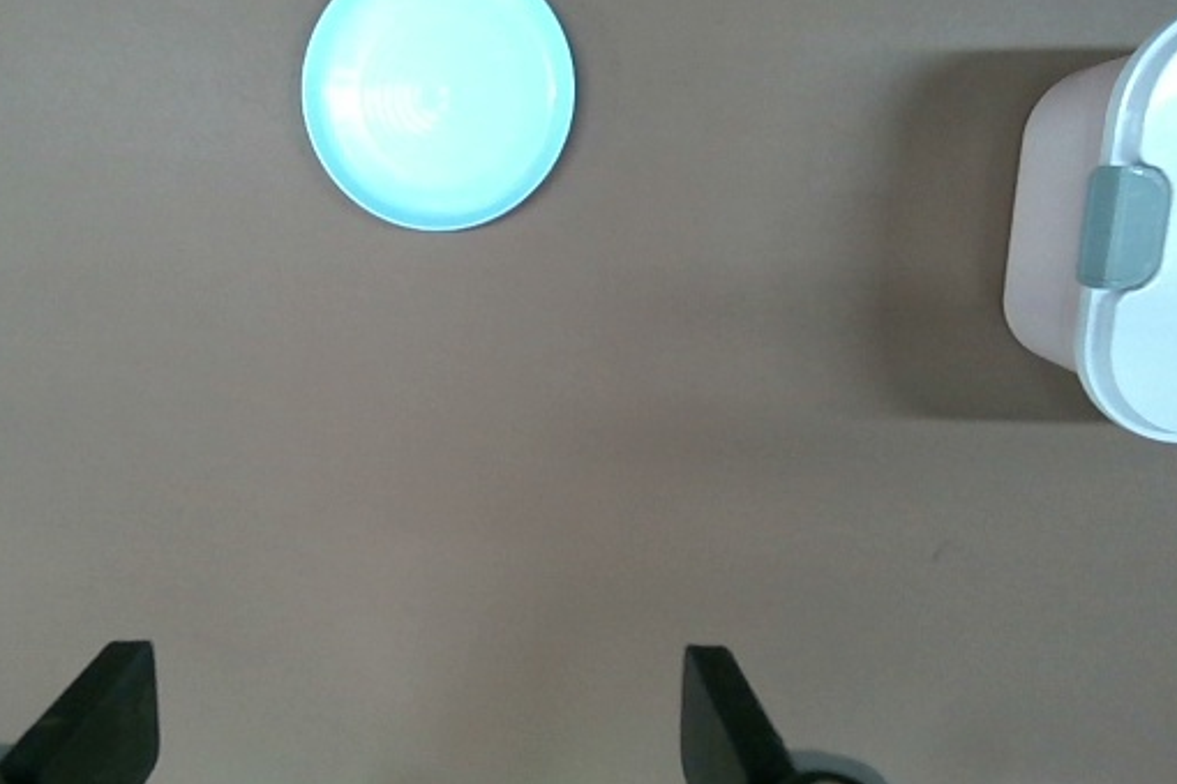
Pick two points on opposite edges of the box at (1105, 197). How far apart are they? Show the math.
True size ≈ 20.3 cm
Edge pixels: (1105, 63), (1105, 411)
Apparent size = 411 - 63 = 348 px
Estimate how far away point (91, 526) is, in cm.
69.4
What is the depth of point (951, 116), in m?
0.61
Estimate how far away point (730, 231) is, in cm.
63.0
